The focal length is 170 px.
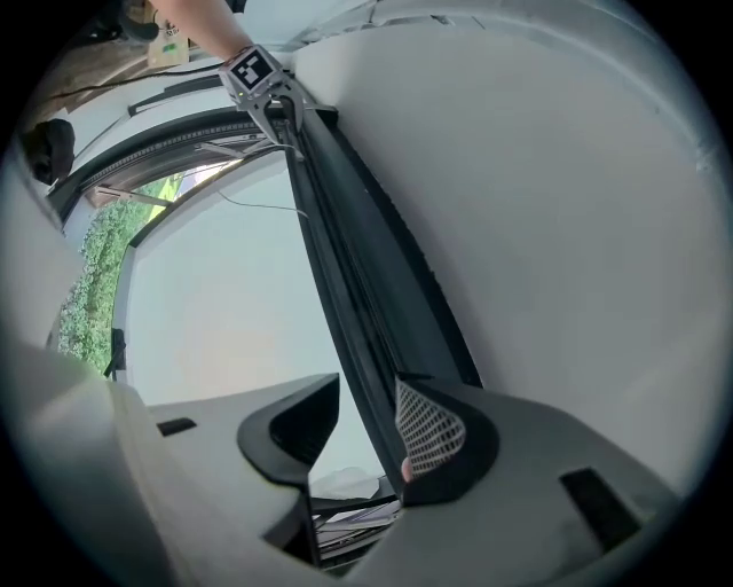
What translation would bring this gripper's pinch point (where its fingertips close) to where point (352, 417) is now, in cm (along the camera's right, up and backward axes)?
(-1.6, -14.5, -12.5)

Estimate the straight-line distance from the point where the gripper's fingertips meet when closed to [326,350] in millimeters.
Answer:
177

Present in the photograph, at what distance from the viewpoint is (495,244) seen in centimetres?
17.8

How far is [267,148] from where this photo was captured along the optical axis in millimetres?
371

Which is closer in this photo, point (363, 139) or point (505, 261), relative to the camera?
point (505, 261)

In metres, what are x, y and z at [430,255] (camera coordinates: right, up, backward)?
(0.106, 0.058, -0.279)

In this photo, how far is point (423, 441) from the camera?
0.072 metres

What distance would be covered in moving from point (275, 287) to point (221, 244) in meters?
0.202

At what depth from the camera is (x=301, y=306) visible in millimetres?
289

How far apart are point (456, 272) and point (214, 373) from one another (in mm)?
457

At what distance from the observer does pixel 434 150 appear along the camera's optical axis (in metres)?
0.212

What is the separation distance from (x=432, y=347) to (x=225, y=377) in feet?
1.149

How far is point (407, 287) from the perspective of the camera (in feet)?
0.621

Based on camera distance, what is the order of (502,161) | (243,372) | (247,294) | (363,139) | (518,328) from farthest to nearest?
(363,139), (247,294), (243,372), (518,328), (502,161)

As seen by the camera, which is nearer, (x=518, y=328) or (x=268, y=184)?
(x=518, y=328)

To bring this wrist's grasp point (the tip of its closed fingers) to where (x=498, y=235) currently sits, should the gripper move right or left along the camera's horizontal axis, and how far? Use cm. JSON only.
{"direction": "right", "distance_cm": 16.3}

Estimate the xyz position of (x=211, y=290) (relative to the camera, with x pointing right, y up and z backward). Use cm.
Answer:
(-33.1, -0.3, -29.5)

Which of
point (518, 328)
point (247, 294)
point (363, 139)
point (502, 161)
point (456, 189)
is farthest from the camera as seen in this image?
point (363, 139)

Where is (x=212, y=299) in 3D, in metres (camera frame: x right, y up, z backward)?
(-0.321, -0.022, -0.289)

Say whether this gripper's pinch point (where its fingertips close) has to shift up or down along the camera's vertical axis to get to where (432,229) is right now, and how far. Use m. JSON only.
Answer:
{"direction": "up", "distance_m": 0.149}

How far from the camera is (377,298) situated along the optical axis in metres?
0.184

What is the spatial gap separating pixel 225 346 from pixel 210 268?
185 mm

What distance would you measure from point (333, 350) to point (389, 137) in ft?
1.376

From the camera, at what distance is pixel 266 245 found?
32.8cm

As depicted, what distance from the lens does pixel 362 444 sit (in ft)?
0.712

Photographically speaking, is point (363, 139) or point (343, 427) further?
point (363, 139)

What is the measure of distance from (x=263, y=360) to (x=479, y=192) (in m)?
0.406
